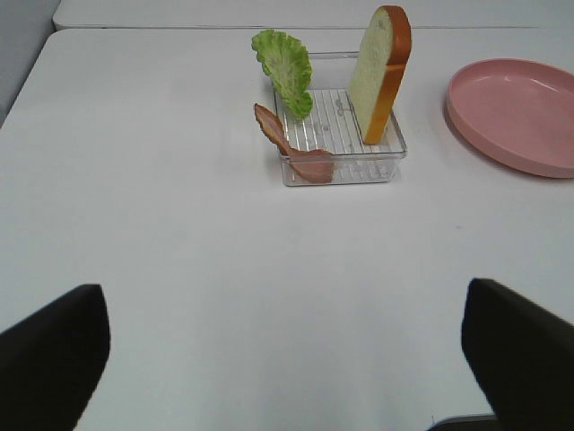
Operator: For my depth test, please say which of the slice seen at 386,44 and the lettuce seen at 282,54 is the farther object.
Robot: the lettuce
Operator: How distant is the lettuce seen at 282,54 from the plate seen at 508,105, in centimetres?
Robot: 30.5 centimetres
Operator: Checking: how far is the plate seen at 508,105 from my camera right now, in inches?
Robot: 23.0 inches
